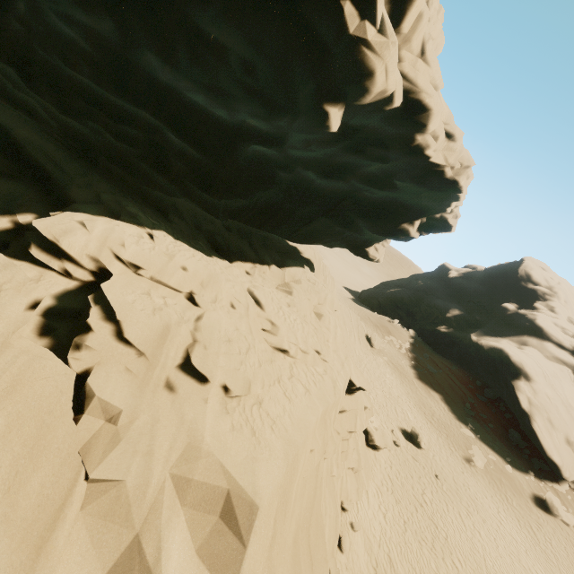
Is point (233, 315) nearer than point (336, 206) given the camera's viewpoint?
Yes

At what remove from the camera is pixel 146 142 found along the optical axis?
941 centimetres

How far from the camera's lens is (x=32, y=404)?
369 cm

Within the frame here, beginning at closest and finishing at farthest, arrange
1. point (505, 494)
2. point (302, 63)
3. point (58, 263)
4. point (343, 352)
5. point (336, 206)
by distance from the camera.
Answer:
point (302, 63), point (58, 263), point (343, 352), point (336, 206), point (505, 494)

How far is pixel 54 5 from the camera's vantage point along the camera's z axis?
6.05 m

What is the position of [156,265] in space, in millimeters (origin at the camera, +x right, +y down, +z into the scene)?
(-3755, -606, 8258)

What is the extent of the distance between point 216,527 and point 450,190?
41.1 feet

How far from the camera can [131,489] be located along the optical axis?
4.52 metres

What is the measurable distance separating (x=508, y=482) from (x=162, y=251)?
29416mm

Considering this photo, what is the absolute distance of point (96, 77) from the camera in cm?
689

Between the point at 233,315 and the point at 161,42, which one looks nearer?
the point at 161,42

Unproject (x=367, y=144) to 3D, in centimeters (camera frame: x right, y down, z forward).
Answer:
(257, -454, 917)

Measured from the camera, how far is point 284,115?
23.2 feet

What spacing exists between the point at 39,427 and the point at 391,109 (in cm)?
961

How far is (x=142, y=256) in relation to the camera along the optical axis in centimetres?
807

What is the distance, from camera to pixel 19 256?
701 cm

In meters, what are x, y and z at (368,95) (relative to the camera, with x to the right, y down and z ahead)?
(1.80, -4.24, 6.36)

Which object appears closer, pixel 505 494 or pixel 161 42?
pixel 161 42

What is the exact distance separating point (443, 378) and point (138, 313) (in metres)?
34.1

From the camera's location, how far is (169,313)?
7.31 m

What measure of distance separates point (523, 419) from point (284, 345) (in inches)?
1143

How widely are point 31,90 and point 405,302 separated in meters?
50.0

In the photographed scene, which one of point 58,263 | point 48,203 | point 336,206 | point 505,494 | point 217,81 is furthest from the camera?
point 505,494
